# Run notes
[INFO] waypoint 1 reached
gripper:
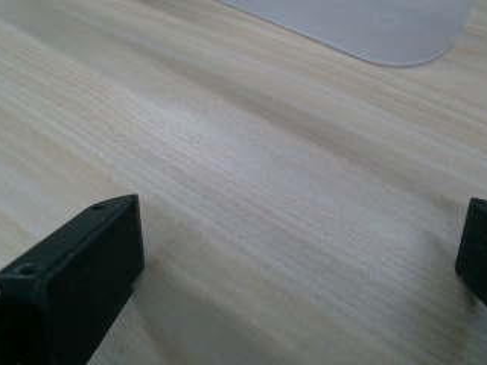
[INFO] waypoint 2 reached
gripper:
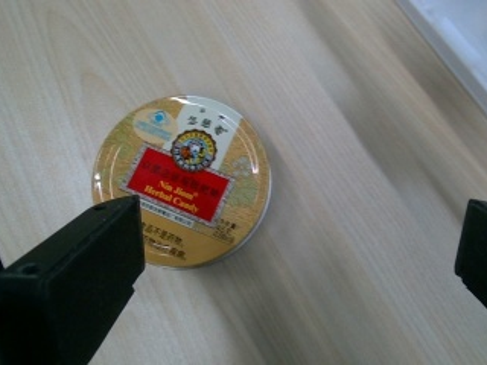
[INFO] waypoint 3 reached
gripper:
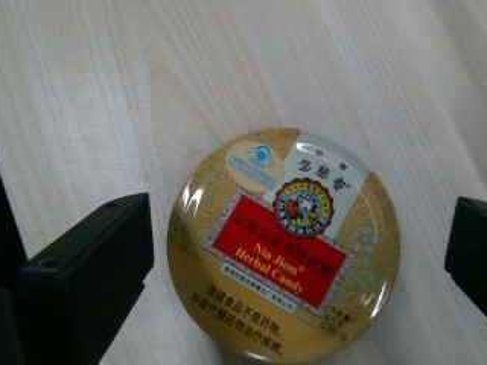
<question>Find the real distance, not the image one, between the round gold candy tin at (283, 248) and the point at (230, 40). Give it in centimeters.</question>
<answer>Approximately 8.5cm.</answer>
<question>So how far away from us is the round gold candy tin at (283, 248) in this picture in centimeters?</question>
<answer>Approximately 9.8cm.</answer>
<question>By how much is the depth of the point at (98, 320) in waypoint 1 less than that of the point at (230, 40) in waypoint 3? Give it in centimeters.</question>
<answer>6.3cm.</answer>
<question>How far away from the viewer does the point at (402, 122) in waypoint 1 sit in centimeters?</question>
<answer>Approximately 11.6cm.</answer>
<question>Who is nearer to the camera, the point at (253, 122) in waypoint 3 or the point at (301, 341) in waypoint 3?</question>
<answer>The point at (301, 341) in waypoint 3.</answer>
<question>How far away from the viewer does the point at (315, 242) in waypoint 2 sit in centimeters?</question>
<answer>Approximately 14.5cm.</answer>
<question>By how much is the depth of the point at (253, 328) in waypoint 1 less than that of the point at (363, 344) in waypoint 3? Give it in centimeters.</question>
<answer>2.5cm.</answer>
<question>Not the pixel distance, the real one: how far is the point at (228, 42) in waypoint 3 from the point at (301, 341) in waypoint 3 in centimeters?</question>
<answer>Approximately 11.1cm.</answer>
